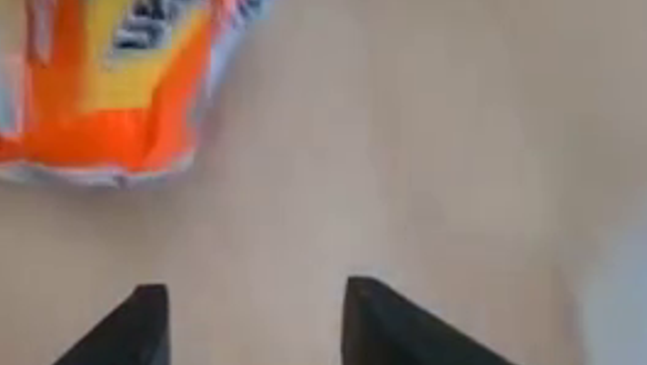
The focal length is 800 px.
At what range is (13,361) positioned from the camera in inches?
8.15

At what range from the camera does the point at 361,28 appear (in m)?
0.255

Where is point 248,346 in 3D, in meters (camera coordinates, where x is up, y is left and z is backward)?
(-0.045, 0.021, -0.218)

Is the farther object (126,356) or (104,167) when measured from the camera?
(104,167)

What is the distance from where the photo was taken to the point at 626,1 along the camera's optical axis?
0.271 m

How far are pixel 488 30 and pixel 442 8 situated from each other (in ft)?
0.051

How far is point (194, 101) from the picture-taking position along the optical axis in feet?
0.697

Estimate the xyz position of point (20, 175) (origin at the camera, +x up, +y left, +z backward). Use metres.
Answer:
(0.002, 0.088, -0.223)

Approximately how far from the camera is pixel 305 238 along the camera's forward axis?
230 mm

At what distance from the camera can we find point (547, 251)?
240 mm

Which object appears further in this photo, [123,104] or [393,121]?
[393,121]

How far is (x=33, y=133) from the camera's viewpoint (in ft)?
0.679

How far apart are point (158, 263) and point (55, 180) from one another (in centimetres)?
3.9

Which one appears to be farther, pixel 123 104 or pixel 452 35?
pixel 452 35

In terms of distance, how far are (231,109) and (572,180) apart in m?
0.100

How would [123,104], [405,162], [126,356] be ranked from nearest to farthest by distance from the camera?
[126,356], [123,104], [405,162]

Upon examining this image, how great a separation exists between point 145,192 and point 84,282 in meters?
0.031

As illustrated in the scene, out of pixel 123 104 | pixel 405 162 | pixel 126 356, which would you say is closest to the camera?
pixel 126 356

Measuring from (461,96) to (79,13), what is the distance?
115 mm

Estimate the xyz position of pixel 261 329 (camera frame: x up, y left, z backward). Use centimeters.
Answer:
(-4.0, 1.8, -22.0)

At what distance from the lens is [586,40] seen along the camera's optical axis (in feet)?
0.866

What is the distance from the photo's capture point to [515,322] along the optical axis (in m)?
0.232

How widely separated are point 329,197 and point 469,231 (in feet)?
0.132
